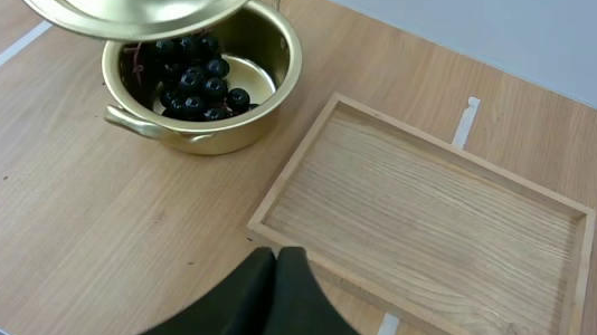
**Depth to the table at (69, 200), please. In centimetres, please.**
35.9

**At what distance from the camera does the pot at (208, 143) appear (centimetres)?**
36.4

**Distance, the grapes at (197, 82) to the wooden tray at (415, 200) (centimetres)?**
21.7

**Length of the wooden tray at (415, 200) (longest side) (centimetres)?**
25.9

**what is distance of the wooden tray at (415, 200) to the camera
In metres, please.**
0.382

